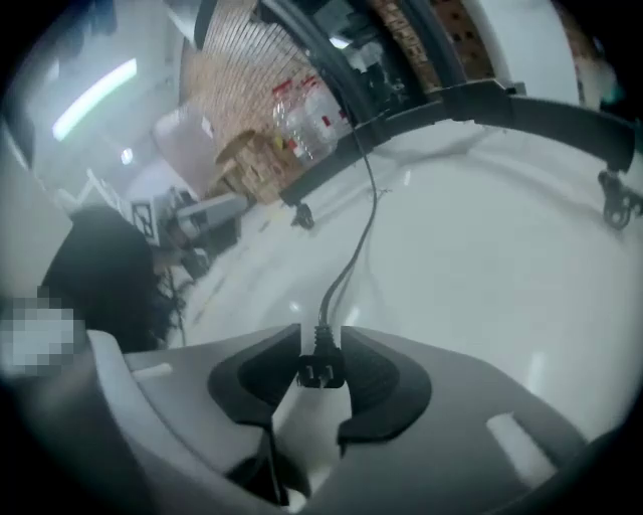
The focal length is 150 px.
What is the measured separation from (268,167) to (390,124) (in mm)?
762

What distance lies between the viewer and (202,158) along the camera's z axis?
2307 millimetres

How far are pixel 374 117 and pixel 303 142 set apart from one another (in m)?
0.51

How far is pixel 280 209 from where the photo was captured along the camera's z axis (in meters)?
0.76

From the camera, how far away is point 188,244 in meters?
0.16

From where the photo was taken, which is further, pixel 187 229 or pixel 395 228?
pixel 395 228

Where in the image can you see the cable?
(355, 251)

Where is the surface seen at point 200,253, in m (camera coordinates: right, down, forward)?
(-0.163, 0.000, 0.171)

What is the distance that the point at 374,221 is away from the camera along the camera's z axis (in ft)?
0.82

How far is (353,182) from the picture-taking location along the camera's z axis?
42.9 centimetres

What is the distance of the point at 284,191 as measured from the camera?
34.4cm

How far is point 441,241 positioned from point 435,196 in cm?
9.9

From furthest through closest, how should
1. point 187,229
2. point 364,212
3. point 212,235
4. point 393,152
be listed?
point 393,152
point 364,212
point 212,235
point 187,229

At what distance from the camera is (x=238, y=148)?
4.721 ft

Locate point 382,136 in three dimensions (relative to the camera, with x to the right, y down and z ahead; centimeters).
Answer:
(13.1, -25.6, 27.0)

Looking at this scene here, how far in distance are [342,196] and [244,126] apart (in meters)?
1.94

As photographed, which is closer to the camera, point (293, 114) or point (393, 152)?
point (393, 152)

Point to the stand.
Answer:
(483, 106)

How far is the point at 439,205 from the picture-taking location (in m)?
0.18
